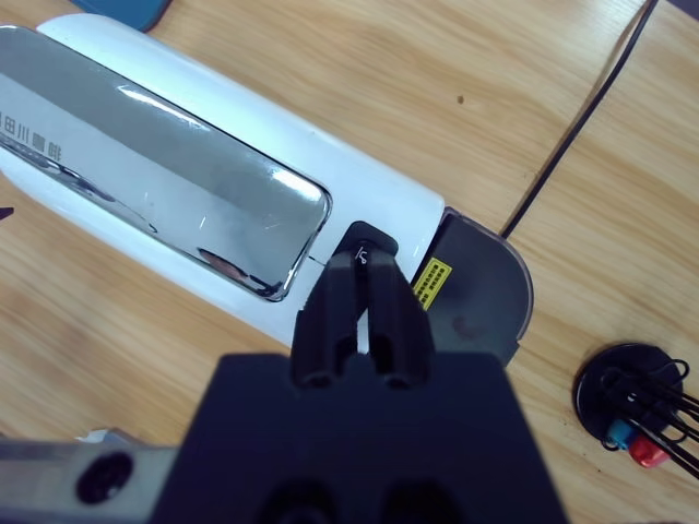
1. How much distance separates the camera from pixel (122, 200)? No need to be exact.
The distance from the camera to pixel (122, 200) is 5 in.
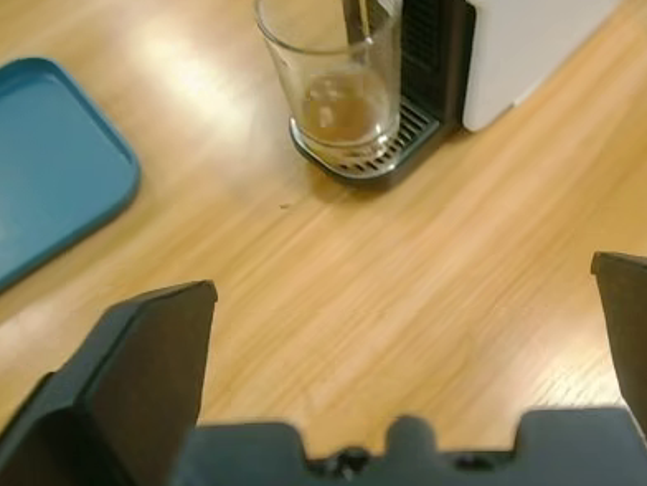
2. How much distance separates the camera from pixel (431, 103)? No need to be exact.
The distance from the camera to pixel (431, 103) is 13 in.
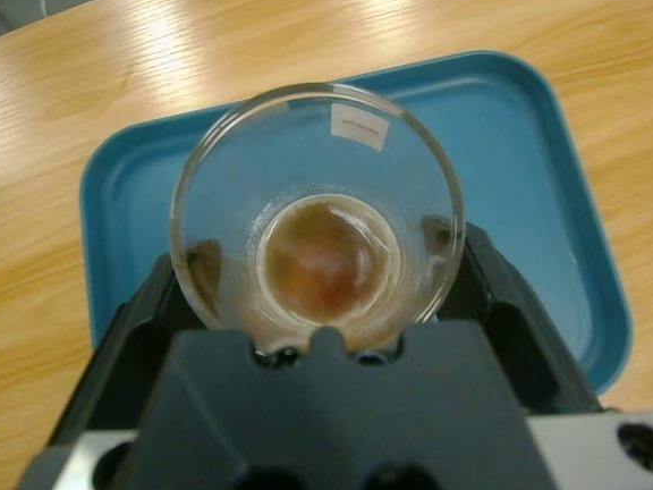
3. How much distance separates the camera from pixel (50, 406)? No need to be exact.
The distance from the camera to pixel (50, 406) is 6 in.
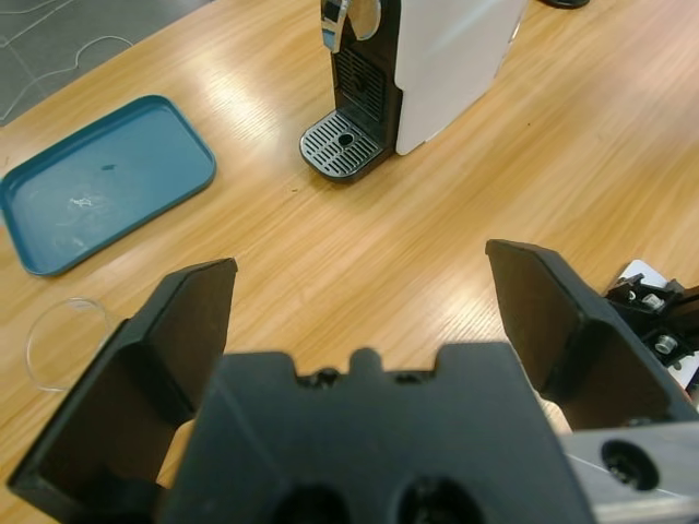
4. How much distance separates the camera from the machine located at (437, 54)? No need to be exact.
The distance from the camera to the machine located at (437, 54) is 12 in.
